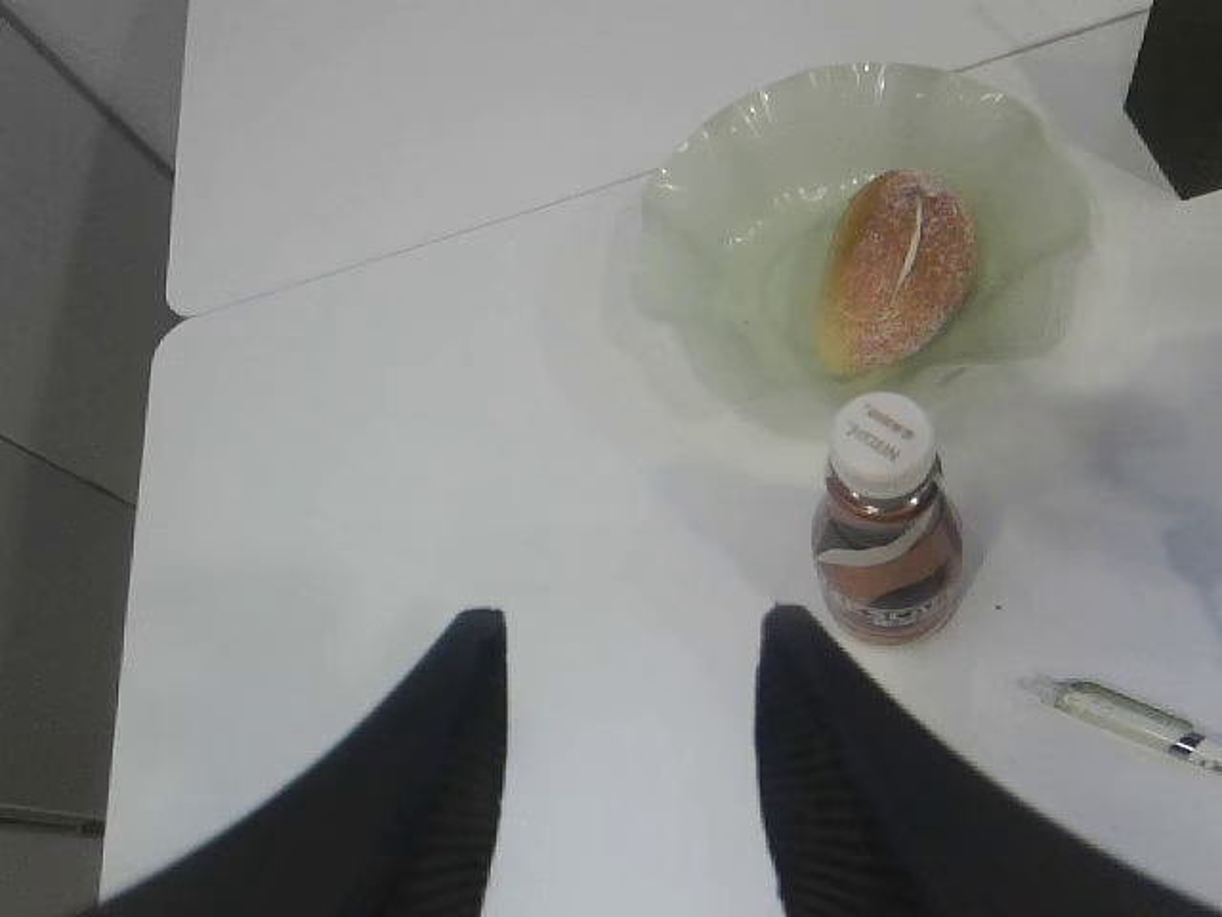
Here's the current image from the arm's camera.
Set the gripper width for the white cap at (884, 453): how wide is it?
31 mm
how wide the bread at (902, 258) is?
68 mm
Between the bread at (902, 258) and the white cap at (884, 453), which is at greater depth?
The bread
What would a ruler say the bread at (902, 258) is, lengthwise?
98 mm
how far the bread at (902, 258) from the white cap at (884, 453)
180 mm
